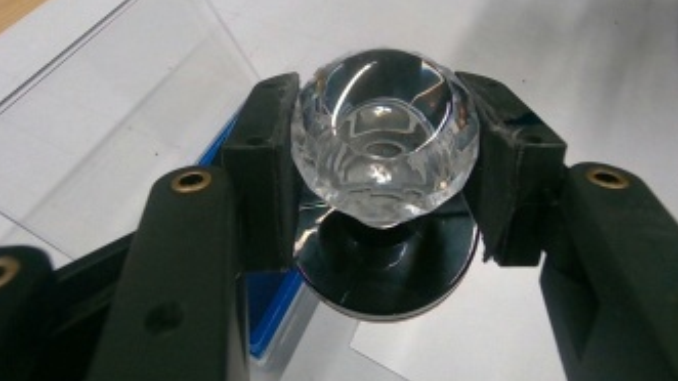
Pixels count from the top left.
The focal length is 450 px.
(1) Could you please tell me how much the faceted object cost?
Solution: Sorry, the photo can't show that.
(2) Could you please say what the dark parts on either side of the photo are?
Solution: The gripper's jaws.
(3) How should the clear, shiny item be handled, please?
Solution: Please grip it gently but securely, so that it doesn't slip or get scratched.
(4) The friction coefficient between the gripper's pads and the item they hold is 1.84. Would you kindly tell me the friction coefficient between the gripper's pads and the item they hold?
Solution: The friction coefficient is given as 1.84.
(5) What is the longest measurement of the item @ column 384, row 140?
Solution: That's around 6.4 cm.
